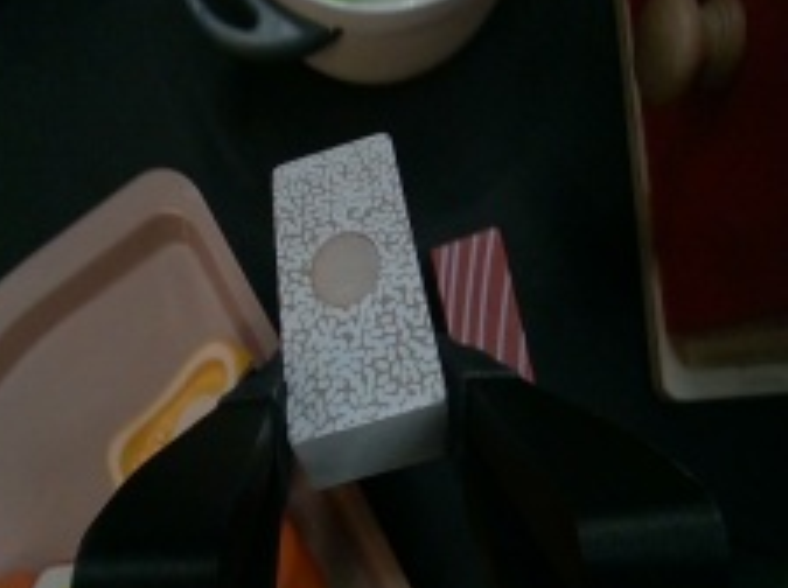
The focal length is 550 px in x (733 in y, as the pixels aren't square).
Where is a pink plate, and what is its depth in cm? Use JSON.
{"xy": [89, 435], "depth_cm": 20.0}
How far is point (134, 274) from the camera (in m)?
0.207
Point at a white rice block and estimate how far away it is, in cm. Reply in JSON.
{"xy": [358, 316], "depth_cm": 12.6}
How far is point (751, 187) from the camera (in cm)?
14.1
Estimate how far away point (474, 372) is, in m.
0.118
